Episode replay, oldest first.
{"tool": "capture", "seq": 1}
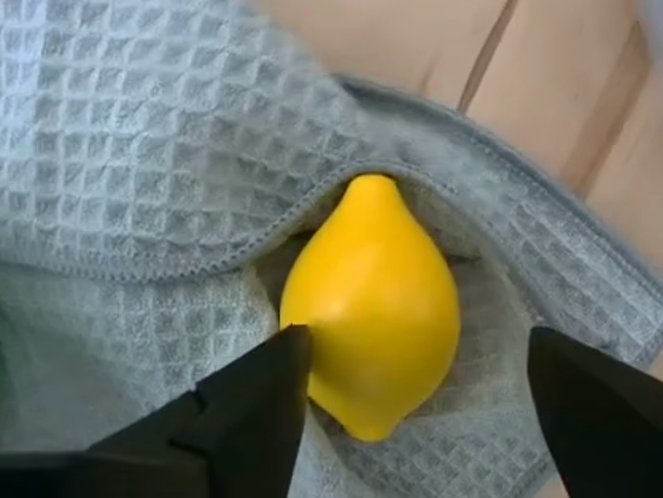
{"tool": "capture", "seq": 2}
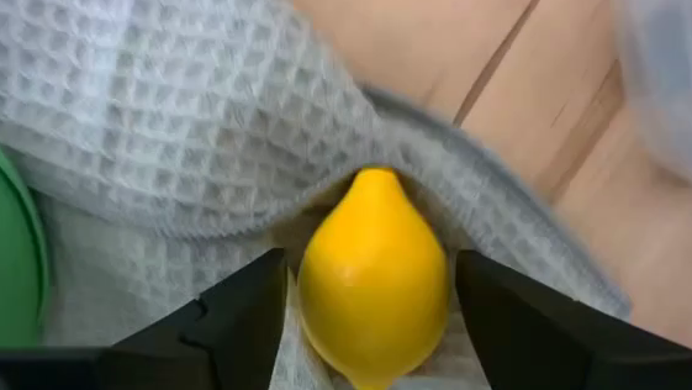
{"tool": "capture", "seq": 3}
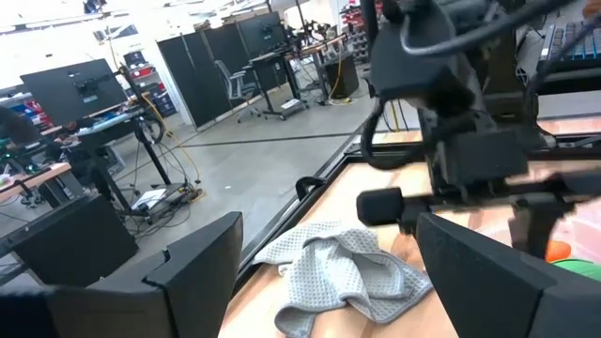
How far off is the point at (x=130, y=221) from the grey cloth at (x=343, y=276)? ~310.0 cm
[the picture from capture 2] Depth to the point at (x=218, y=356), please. ~6.0 cm
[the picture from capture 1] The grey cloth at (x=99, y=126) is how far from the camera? ~12.1 cm
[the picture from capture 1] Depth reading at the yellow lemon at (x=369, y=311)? ~11.7 cm
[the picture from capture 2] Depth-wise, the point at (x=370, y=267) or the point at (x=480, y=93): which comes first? the point at (x=370, y=267)
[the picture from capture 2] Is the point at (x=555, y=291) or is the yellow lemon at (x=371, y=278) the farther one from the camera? the yellow lemon at (x=371, y=278)
